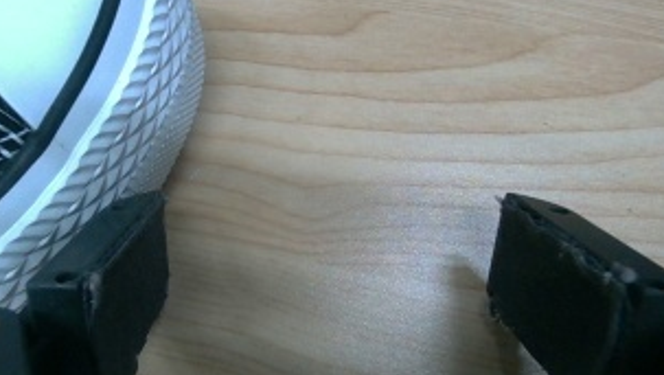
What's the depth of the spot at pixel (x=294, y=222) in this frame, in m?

~0.112 m

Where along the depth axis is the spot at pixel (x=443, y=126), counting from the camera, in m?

~0.131 m

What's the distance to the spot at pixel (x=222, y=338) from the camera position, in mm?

~97 mm

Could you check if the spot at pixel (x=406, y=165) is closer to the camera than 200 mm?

yes

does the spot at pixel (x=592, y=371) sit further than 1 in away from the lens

yes

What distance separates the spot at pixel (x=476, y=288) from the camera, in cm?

~10.8 cm

